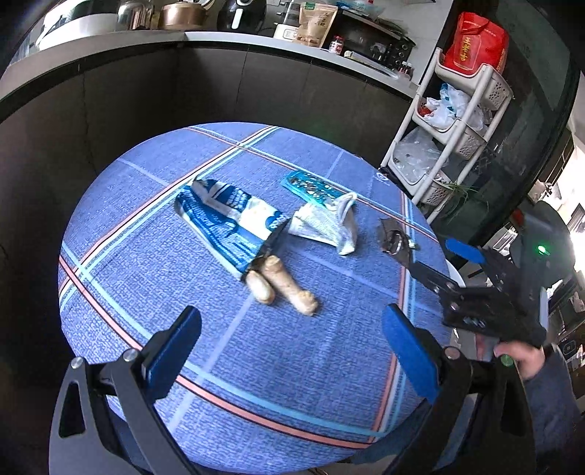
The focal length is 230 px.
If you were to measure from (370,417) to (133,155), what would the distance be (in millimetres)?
453

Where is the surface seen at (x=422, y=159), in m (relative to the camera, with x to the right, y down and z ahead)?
(0.588, -0.380, 0.858)

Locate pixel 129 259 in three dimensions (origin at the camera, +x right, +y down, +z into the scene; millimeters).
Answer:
(-158, 16, 174)

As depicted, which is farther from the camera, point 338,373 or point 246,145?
point 246,145

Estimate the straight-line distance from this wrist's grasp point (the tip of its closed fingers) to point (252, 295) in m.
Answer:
0.07

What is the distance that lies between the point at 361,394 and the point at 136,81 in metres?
0.89

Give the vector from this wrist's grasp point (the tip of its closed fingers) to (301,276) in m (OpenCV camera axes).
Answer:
(0.008, -0.002, 0.091)

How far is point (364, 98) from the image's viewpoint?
952 millimetres

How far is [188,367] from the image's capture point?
135mm

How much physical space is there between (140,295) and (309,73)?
3.623 feet

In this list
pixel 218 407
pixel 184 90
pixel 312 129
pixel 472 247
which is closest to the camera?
pixel 218 407

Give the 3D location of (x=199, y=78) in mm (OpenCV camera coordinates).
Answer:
(-440, -766, 771)

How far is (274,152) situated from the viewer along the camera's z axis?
1.226ft

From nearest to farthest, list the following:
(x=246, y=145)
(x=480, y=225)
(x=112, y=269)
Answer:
1. (x=112, y=269)
2. (x=246, y=145)
3. (x=480, y=225)

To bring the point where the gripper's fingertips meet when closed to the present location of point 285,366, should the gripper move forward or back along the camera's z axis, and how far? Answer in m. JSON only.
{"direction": "forward", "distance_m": 0.028}

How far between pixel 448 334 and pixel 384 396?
130mm

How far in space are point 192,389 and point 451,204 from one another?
1147 mm

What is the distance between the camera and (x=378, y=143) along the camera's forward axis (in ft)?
3.82

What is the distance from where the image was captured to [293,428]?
0.408ft

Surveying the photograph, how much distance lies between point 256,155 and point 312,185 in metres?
0.12

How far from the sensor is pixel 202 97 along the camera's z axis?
0.84 metres

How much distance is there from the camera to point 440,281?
0.562 feet

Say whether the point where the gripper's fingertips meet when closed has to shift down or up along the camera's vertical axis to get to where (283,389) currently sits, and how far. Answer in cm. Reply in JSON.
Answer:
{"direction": "down", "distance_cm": 7.6}

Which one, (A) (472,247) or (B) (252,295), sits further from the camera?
(A) (472,247)

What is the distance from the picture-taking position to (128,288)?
0.16 m

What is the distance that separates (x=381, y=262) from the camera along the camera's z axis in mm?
266

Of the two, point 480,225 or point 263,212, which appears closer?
point 263,212
